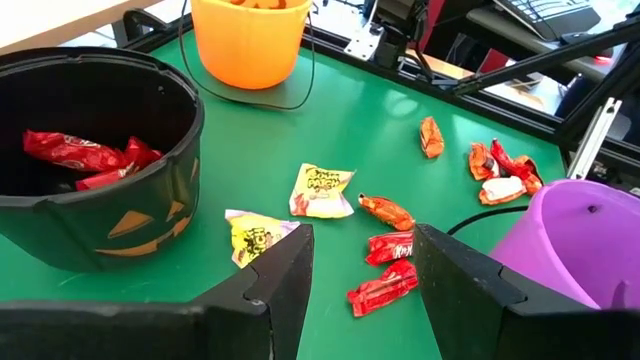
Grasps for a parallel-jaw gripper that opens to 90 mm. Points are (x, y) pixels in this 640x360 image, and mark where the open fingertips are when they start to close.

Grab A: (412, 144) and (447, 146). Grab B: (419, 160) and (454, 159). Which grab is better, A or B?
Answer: A

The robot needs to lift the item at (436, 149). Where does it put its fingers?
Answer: [[413, 138], [444, 143]]

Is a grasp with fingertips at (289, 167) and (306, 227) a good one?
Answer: No

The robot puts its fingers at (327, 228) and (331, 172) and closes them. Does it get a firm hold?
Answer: Yes

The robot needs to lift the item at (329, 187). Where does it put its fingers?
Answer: [[292, 168], [356, 190]]

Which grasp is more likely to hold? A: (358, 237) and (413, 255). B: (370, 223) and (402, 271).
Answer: A

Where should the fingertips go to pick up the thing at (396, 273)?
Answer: [[354, 244], [414, 257]]

